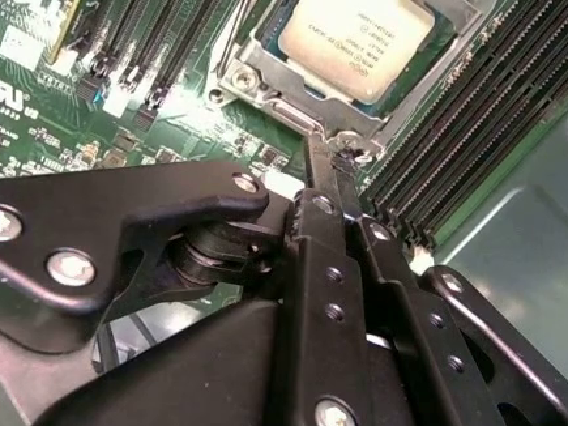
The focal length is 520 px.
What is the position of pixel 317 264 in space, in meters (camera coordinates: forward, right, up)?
(0.096, 0.006, -0.009)

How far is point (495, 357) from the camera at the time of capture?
0.341 ft

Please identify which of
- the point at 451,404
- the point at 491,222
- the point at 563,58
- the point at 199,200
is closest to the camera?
the point at 451,404

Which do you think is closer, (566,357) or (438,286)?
(438,286)

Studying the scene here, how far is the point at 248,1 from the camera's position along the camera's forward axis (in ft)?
0.565

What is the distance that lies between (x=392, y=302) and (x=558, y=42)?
0.456 ft

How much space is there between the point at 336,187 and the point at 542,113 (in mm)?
105

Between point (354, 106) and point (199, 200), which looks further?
point (354, 106)

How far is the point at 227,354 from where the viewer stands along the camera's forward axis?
0.247 feet

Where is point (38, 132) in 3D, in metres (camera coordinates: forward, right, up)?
(0.195, -0.094, 0.031)

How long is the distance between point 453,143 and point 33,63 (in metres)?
0.159

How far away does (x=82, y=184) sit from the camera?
0.284 ft

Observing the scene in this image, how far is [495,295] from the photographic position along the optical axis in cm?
19.4

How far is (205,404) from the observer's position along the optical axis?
0.216ft

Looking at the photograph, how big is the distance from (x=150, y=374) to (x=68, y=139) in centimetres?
15.4

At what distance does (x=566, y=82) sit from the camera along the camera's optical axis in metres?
0.191

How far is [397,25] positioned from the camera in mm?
172

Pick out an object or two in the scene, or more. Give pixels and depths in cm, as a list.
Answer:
- cpu cover [460,26]: 16.7 cm
